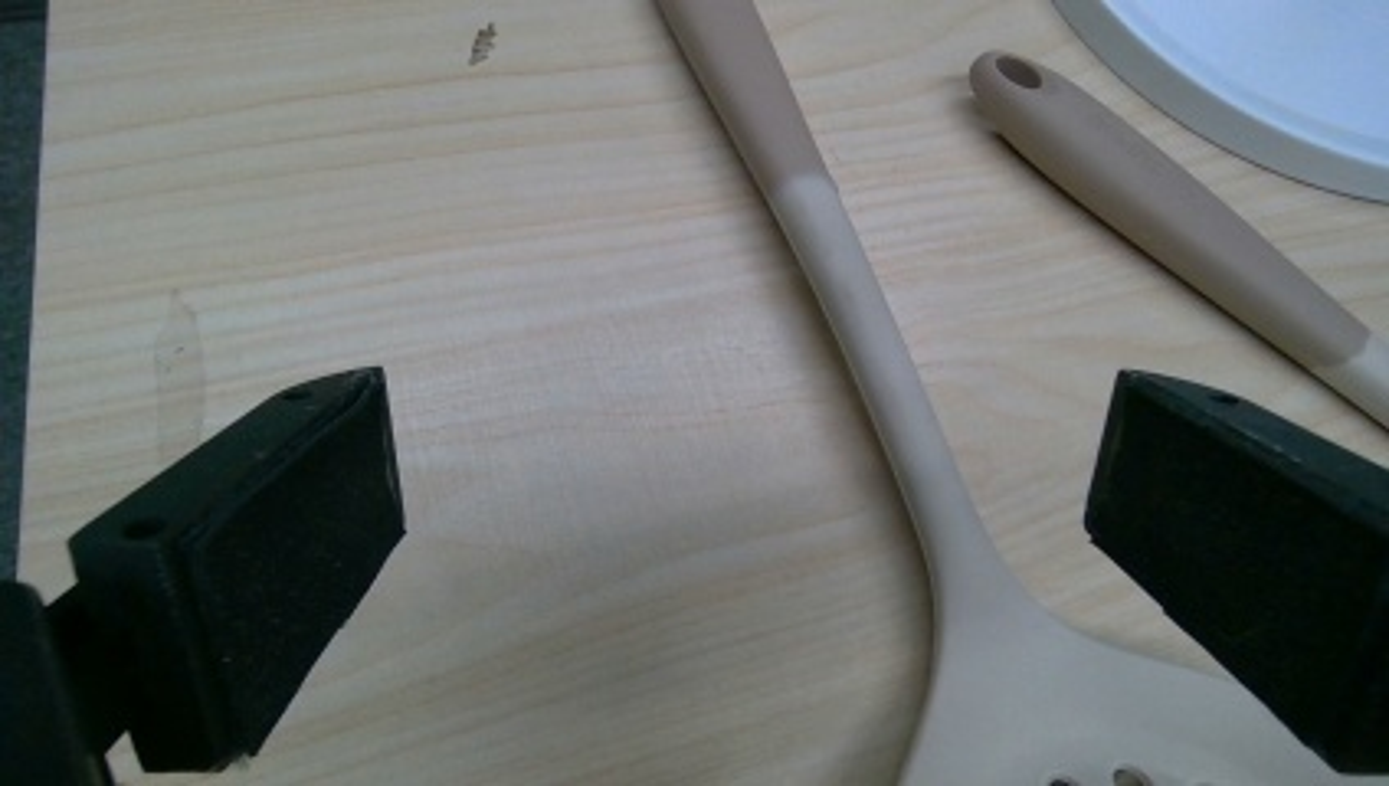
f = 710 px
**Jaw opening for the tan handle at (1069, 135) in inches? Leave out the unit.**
0.8

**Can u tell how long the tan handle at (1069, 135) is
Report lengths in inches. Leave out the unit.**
4.7

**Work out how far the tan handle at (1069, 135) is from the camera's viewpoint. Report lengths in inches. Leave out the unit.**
7.3

